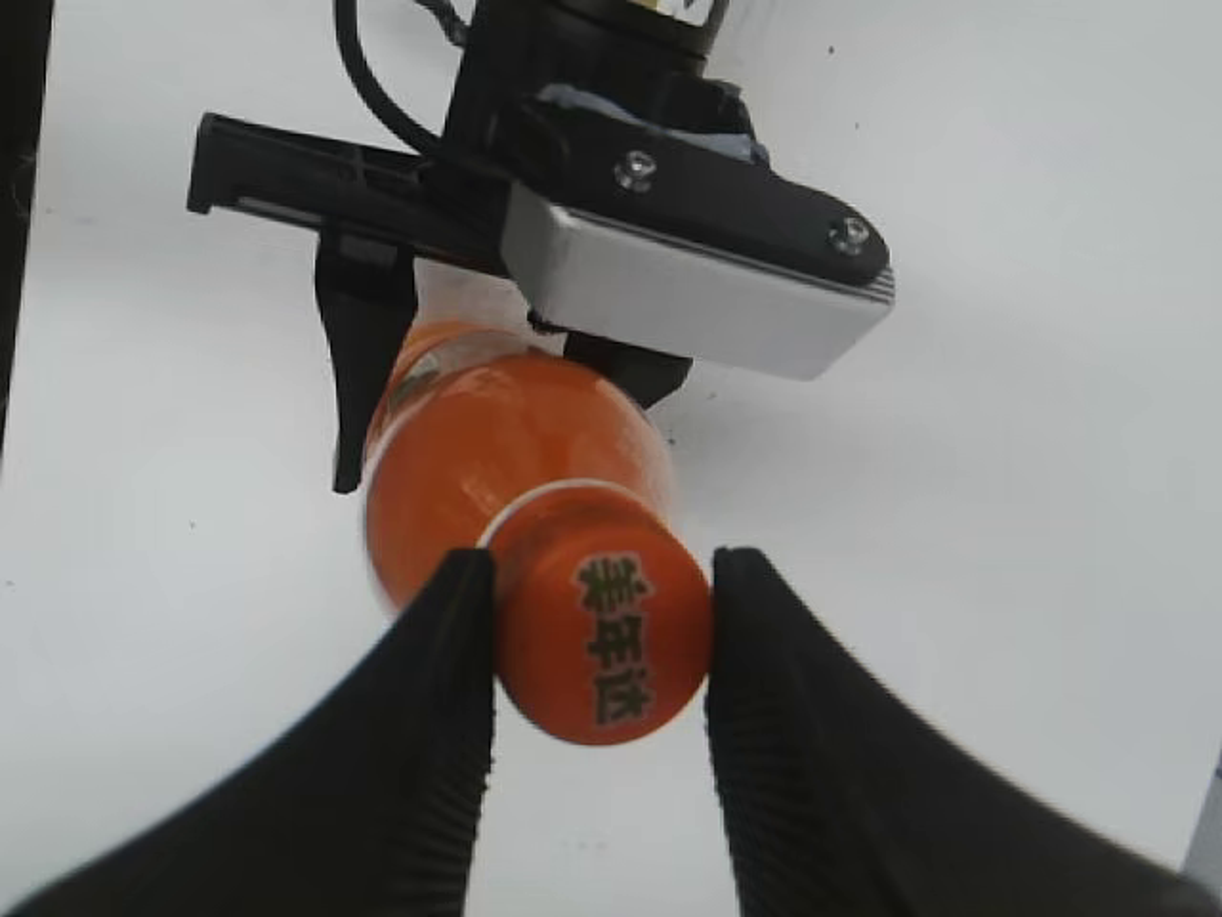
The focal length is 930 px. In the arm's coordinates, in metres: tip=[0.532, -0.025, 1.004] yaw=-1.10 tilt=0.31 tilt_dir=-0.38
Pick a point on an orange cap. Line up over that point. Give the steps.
Orange cap: pixel (604, 606)
Going straight down, the gripper lands at: (607, 620)
Error right in the picture ≈ -0.001 m
Error up in the picture ≈ 0.003 m
Picture right, in the arm's axes = (cos(yaw), sin(yaw)) = (cos(-1.10), sin(-1.10)) = (0.454, -0.891)
Picture up, in the arm's axes = (-sin(yaw), cos(yaw)) = (0.891, 0.454)
Move = error right × picture right + error up × picture up = -0.001 × (0.454, -0.891) + 0.003 × (0.891, 0.454) = (0.002, 0.002) m
Goal = tip + move = (0.532, -0.025) + (0.002, 0.002) = (0.534, -0.023) m
Length of the move = √(0.002² + 0.002²) = 0.003 m
Already lined up (within 0.02 m)? 0.003 < 0.02, so yes
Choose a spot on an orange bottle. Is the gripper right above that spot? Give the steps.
Orange bottle: pixel (506, 449)
Going straight down, the gripper lands at: (607, 620)
Error right in the picture ≈ -0.002 m
Error up in the picture ≈ 0.007 m
Picture right, in the arm's axes = (cos(yaw), sin(yaw)) = (cos(-1.10), sin(-1.10)) = (0.454, -0.891)
Picture up, in the arm's axes = (-sin(yaw), cos(yaw)) = (0.891, 0.454)
Move = error right × picture right + error up × picture up = -0.002 × (0.454, -0.891) + 0.007 × (0.891, 0.454) = (0.005, 0.005) m
Goal = tip + move = (0.532, -0.025) + (0.005, 0.005) = (0.537, -0.020) m
Length of the move = √(0.005² + 0.005²) = 0.007 m
Lined up (within 0.02 m)? 0.007 < 0.02, so yes
